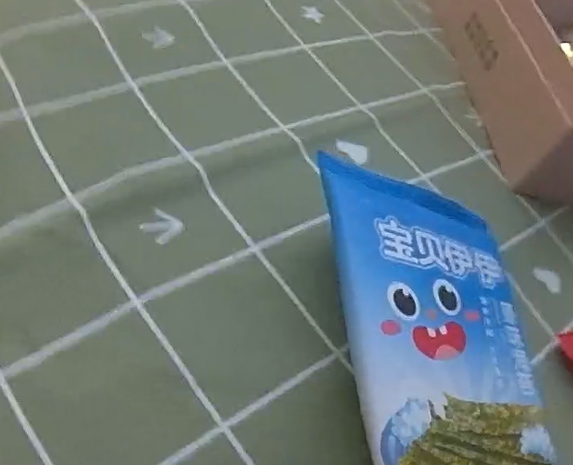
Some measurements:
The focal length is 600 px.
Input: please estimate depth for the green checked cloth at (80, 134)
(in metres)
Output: 0.223 m.
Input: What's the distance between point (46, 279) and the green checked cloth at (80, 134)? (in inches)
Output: 2.6 in.
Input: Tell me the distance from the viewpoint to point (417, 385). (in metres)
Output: 0.152 m.
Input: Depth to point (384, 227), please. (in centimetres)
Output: 18.1 cm.
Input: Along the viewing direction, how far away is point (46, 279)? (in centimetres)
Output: 18.4 cm.
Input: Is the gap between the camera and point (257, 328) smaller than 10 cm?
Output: No.
